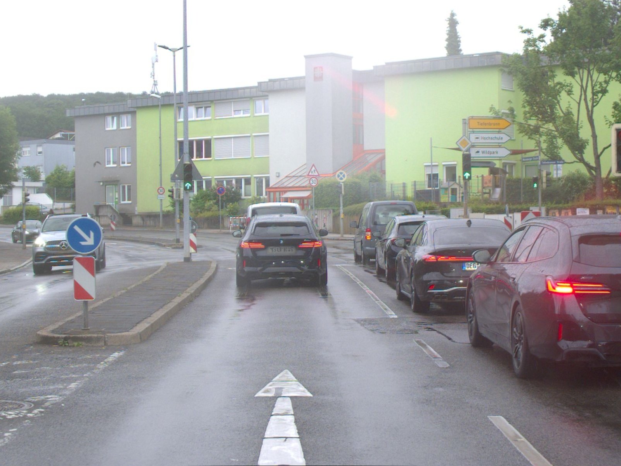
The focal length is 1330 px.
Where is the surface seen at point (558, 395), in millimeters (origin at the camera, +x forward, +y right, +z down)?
(11159, 2078, 1353)

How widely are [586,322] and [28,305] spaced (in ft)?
22.7

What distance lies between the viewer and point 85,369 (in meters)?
12.6

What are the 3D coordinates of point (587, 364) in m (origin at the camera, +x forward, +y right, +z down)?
(11.21, 2.33, 1.09)

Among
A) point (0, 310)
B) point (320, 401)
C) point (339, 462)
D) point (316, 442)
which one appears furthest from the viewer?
point (0, 310)

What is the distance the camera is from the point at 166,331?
54.6 ft

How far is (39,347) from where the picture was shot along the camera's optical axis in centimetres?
1518

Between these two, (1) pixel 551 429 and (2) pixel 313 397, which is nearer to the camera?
(1) pixel 551 429

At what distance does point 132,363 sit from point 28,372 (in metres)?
1.21

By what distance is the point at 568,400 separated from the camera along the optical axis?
11.2 m

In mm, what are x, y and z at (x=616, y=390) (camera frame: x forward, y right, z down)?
(11158, 2562, 1306)

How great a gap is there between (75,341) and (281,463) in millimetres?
7527

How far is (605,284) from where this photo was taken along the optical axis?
11207 mm

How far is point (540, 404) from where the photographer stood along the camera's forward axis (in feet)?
36.6

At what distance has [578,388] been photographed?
1124cm

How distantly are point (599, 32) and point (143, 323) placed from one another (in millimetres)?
53814

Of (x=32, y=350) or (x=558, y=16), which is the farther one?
(x=558, y=16)

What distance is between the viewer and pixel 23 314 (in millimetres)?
15308

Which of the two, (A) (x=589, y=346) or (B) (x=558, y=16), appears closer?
(A) (x=589, y=346)

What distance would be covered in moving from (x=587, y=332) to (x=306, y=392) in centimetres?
242

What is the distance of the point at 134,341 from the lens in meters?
15.3

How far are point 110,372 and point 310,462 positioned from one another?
476 cm

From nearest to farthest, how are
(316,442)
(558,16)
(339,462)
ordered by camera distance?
(339,462)
(316,442)
(558,16)
